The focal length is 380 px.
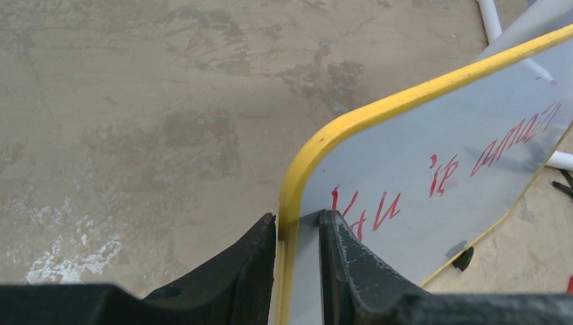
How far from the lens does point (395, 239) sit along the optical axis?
0.229m

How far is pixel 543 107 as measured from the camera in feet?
0.805

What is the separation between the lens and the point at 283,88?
1.500ft

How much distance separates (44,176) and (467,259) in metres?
0.437

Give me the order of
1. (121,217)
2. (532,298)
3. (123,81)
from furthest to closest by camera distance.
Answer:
(123,81), (121,217), (532,298)

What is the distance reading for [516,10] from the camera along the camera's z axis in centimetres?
71.1

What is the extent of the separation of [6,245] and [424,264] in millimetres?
341

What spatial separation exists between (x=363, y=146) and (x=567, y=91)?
220 millimetres

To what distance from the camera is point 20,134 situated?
1.161ft

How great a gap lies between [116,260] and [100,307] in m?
0.331

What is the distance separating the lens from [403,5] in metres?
0.602

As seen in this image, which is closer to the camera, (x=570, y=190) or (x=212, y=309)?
(x=212, y=309)

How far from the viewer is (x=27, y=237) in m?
0.322

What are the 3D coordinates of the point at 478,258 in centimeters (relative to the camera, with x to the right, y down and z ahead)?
(23.4, 11.7, 43.7)

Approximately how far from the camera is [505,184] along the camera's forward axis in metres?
0.320

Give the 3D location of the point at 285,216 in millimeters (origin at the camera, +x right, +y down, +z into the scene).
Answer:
(0, 19, 136)

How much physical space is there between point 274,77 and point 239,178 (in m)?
0.143

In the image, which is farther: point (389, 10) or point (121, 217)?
point (389, 10)

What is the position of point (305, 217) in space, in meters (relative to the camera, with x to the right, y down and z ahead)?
(0.007, 0.021, 0.143)

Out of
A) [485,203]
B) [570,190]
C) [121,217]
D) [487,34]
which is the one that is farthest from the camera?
[487,34]

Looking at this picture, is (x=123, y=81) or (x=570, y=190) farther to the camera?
(x=570, y=190)

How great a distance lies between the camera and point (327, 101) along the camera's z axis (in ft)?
1.538

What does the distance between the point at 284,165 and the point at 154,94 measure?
15.5 centimetres
